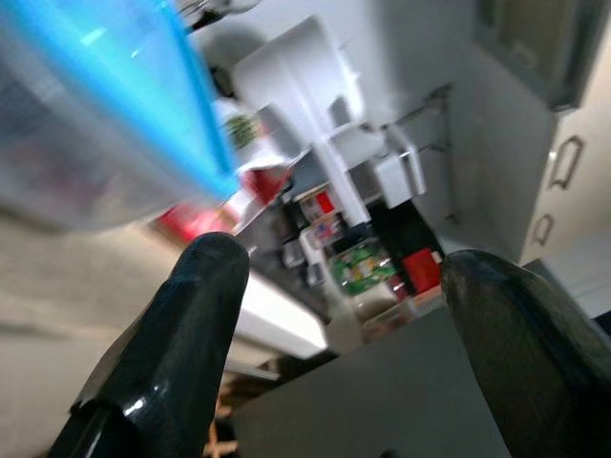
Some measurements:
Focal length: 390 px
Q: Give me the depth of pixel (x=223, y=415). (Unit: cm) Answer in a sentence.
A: Along the camera's viewing axis, pixel (x=223, y=415) is 54.1 cm out.
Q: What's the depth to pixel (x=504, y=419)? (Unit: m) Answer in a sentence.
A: Seen from the camera, pixel (x=504, y=419) lies at a depth of 0.075 m.
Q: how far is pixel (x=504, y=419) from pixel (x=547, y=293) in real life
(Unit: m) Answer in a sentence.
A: The distance from pixel (x=547, y=293) to pixel (x=504, y=419) is 0.026 m.
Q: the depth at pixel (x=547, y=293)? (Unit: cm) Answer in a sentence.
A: In camera coordinates, pixel (x=547, y=293) has a depth of 7.0 cm.
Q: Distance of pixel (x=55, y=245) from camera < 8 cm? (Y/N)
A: N
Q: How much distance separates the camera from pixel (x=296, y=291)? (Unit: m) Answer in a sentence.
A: Pixel (x=296, y=291) appears at a camera distance of 0.501 m.
